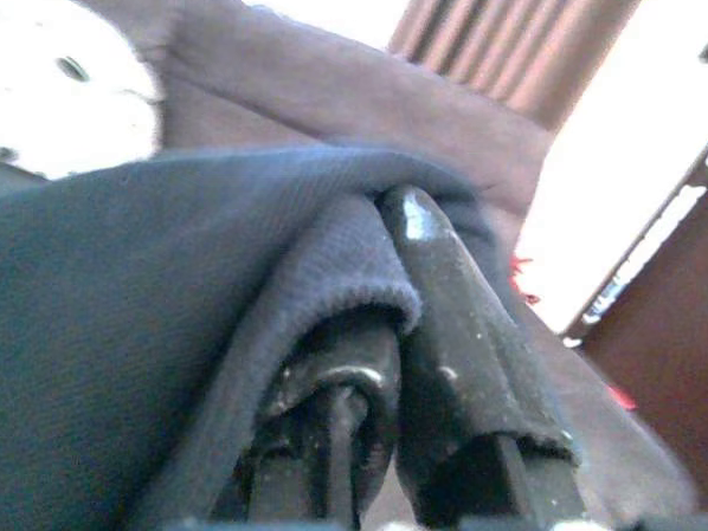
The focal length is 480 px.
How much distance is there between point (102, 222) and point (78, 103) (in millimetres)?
673

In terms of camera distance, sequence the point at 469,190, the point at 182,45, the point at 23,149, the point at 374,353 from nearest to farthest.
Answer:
1. the point at 374,353
2. the point at 469,190
3. the point at 23,149
4. the point at 182,45

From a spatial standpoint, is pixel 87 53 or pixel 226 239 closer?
pixel 226 239

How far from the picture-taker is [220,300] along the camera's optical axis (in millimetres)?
61

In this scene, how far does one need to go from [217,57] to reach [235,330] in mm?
992

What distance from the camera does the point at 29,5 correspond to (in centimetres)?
56.6

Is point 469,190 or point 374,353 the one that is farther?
point 469,190

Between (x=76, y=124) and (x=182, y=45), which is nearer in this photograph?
(x=76, y=124)

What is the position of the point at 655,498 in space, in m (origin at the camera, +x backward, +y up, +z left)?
(-0.687, -0.332, -0.429)

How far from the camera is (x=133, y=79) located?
657 millimetres

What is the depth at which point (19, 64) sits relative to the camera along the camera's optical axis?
21.77 inches

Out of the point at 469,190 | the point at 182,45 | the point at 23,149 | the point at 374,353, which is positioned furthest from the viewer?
the point at 182,45

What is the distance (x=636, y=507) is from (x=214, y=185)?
2.657 feet

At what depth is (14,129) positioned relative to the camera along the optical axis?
55.5 cm

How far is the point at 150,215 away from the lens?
2.67 inches

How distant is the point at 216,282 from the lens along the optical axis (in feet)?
0.199

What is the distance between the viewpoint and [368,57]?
3.152 ft

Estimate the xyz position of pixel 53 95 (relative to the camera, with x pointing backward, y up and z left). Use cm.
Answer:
(-58.9, 21.1, 37.0)

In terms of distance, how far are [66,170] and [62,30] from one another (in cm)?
17.2

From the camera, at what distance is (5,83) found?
54.1 cm

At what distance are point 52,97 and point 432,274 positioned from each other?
681mm

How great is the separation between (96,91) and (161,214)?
0.685 metres

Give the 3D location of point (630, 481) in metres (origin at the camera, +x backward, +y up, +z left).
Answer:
(-0.671, -0.302, -0.385)
